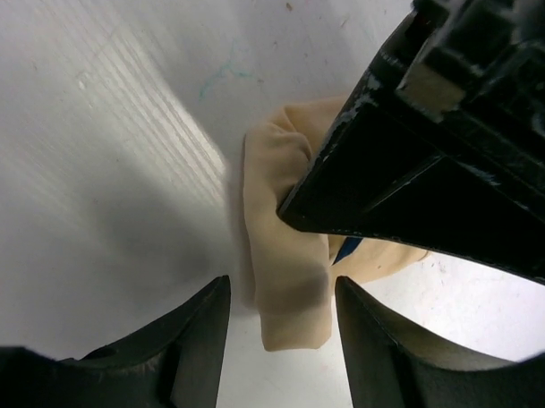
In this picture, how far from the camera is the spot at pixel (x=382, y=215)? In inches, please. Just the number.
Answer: 4.1
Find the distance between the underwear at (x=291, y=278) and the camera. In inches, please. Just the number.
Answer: 5.5
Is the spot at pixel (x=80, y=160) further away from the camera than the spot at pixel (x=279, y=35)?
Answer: nope
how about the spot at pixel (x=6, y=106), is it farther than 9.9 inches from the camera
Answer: nope
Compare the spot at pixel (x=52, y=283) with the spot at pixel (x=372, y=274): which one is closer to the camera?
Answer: spot at pixel (x=52, y=283)
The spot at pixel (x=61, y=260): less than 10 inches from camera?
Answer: yep
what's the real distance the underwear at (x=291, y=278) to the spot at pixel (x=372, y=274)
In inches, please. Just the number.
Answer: 2.6
